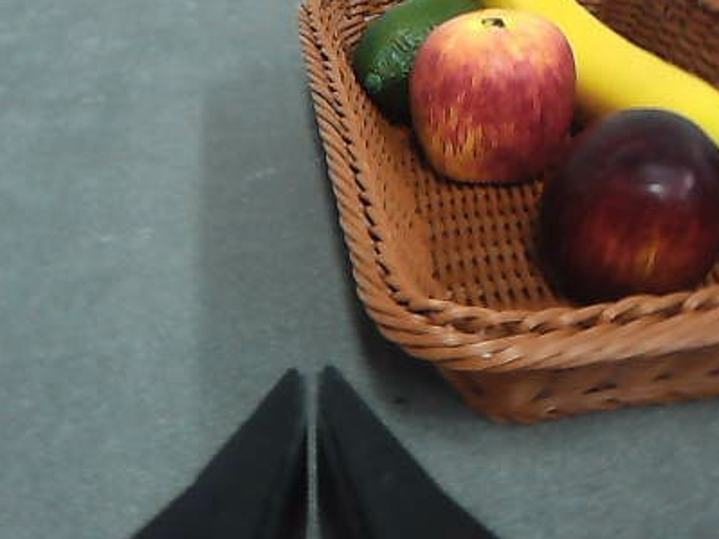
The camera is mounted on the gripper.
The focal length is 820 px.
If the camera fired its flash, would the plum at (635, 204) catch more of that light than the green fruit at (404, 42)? Yes
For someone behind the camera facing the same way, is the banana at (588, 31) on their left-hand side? No
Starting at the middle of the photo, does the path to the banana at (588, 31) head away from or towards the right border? Towards
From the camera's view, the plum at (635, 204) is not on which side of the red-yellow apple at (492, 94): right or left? Left
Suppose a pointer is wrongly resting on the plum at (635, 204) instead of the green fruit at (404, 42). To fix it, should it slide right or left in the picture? Left
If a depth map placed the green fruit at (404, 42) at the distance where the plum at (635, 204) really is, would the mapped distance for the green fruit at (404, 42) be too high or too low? Too low
